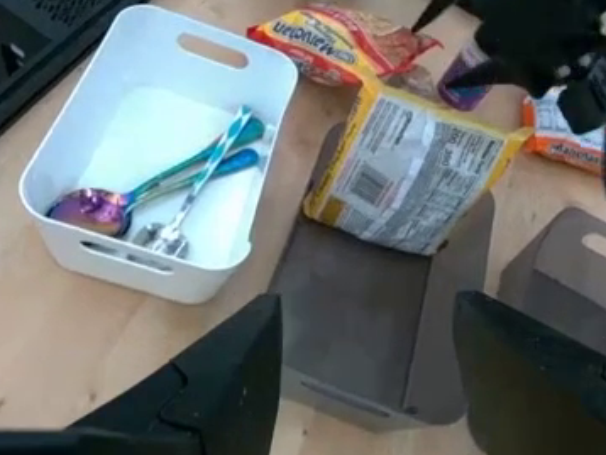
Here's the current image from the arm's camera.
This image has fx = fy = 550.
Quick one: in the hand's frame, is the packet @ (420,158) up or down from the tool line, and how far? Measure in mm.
down 38
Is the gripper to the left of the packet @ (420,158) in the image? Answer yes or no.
Yes
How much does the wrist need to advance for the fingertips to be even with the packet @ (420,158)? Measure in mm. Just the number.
273
